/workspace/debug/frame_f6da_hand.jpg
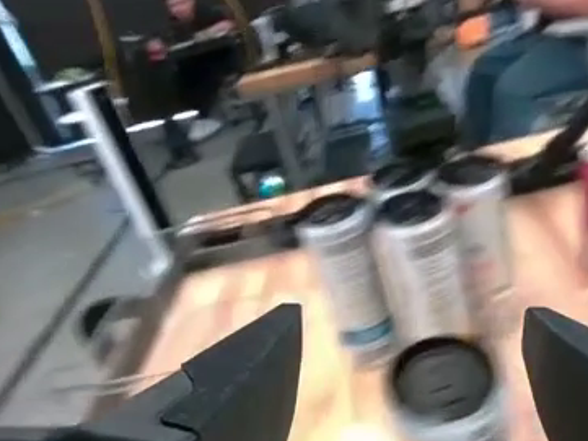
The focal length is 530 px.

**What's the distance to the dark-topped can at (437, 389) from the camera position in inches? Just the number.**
9.2

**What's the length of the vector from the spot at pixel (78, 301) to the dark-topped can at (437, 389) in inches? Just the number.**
106.7

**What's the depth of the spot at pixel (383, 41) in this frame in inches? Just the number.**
18.9

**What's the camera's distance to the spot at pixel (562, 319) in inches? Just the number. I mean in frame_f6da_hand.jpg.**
3.5

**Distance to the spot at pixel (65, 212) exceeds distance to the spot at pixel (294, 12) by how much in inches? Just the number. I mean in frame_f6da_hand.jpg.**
139.3

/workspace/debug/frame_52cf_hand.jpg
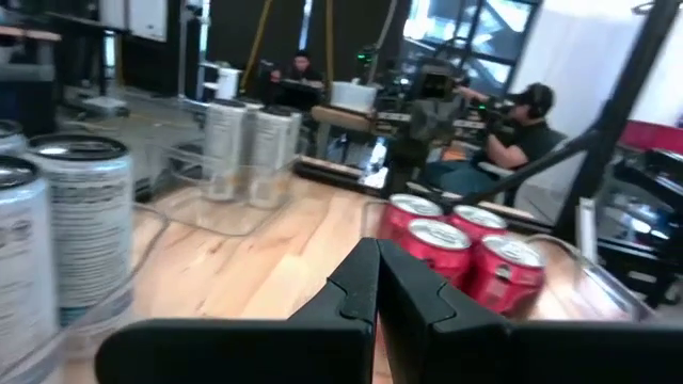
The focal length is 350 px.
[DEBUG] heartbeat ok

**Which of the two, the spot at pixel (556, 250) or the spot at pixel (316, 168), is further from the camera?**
spot at pixel (316, 168)

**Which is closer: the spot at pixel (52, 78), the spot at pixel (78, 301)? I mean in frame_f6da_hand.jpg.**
spot at pixel (78, 301)

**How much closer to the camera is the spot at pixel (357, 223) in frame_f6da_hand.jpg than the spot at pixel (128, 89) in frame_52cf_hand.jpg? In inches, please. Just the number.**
136.7

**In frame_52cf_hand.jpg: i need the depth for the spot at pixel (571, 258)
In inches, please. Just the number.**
21.7

